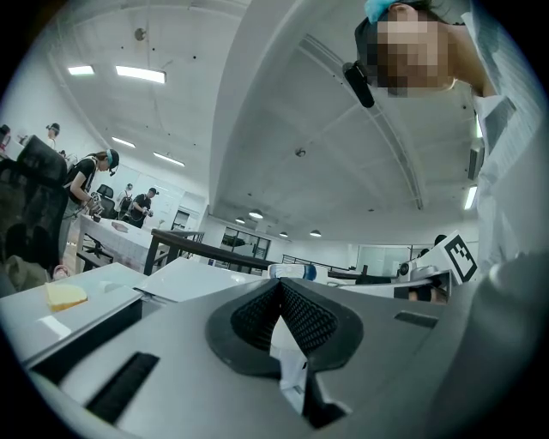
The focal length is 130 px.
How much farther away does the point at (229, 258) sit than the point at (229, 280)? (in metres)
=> 0.6 meters.
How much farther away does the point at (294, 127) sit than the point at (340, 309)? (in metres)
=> 2.2 meters.
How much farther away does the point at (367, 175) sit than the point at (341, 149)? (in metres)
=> 0.4 meters.
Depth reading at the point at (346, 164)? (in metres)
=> 2.8 meters.
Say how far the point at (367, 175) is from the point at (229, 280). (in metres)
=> 3.8 meters.
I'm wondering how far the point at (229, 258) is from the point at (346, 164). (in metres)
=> 3.2 meters.
